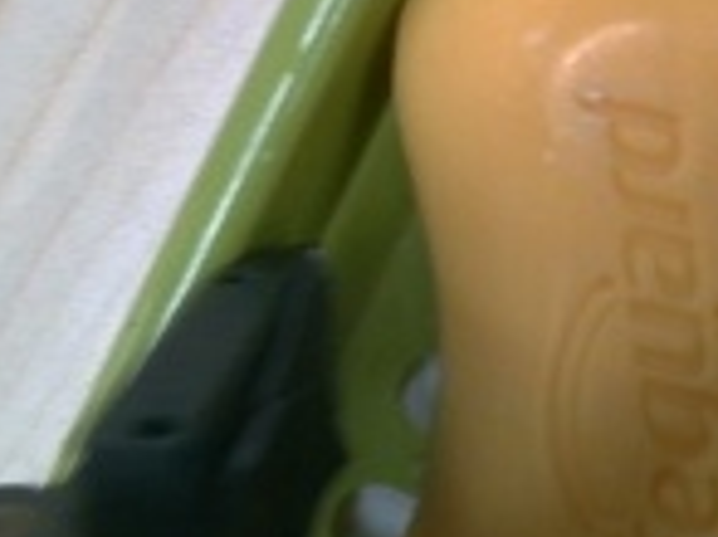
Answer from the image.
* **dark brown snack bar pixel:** Not found.
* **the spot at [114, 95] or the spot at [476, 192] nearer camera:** The spot at [476, 192].
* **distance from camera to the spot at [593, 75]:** 7.7 cm.
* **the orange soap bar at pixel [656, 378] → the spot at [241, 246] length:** 3.8 cm.
